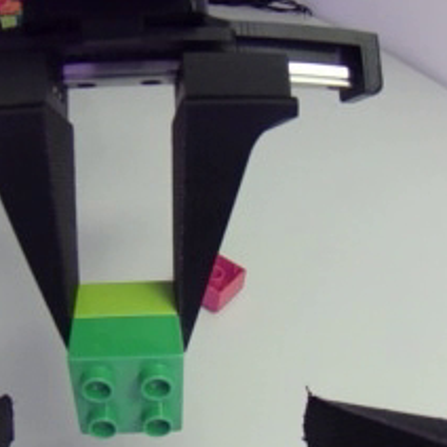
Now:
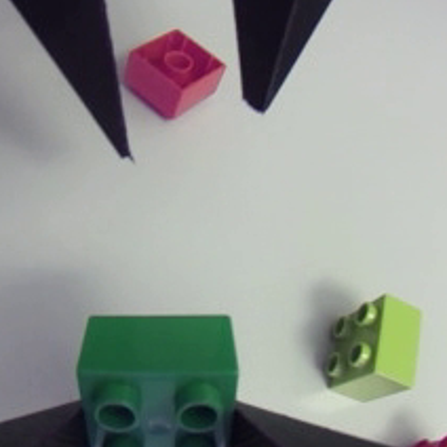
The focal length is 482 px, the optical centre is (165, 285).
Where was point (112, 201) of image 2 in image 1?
[187, 369]
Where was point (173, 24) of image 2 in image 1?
hidden
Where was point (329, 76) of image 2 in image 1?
[325, 255]
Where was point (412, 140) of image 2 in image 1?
[392, 284]
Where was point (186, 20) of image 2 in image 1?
hidden
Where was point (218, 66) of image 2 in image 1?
[240, 271]
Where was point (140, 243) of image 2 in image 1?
[207, 392]
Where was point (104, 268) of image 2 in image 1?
[187, 409]
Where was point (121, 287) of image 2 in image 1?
[199, 419]
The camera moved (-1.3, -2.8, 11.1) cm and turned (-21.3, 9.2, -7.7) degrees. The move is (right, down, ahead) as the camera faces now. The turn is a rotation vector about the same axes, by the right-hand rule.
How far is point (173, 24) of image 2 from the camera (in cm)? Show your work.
Same point in image 1: hidden, so can't triangulate
Depth by eye ≈ 23.5 cm
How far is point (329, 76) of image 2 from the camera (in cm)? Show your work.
Same point in image 1: (325, 255)
Lens distortion: too large to triangulate
Depth by eye ≈ 24.8 cm
